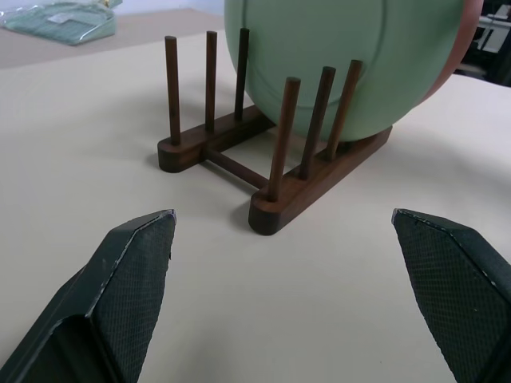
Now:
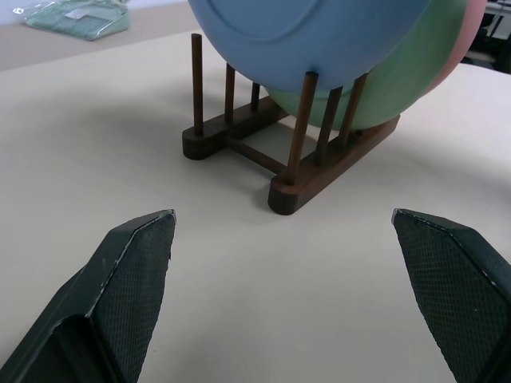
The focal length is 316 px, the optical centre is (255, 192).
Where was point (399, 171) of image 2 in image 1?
[392, 186]
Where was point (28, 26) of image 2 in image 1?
[8, 30]
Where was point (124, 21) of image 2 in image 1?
[109, 26]
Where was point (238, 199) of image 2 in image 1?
[215, 216]
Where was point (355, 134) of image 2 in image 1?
[344, 146]
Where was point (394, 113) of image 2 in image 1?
[387, 124]
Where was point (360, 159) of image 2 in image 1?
[350, 172]
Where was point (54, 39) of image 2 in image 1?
[34, 43]
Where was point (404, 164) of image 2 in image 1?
[397, 179]
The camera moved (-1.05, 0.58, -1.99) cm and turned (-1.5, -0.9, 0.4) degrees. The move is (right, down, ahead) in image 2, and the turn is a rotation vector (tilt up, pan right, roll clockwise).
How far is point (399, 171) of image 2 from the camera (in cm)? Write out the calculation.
Match in image 1: (392, 186)
Lens distortion: small
Corrected for the turn = (392, 186) rotated by (1.5, 0.9, -0.4) degrees = (398, 177)
Shift in y = 177 - 171 = 6 px, too small to triangulate
Depth by eye: about 27.8 cm
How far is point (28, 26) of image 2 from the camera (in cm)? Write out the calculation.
Match in image 1: (8, 30)
Lens distortion: small
Corrected for the turn = (8, 30) rotated by (1.5, 0.9, -0.4) degrees = (11, 23)
Shift in x = 11 - 28 = -17 px
Pixels from centre = 11 - 255 = -244 px
Depth = (focal length * move right - pixels from centre * move ahead) / shift = (316 * (-1.05) - (-244) * (-1.99)) / (-17) = (-331.8 - 485.56) / (-17) = -817.36 / (-17) = 48.1 cm
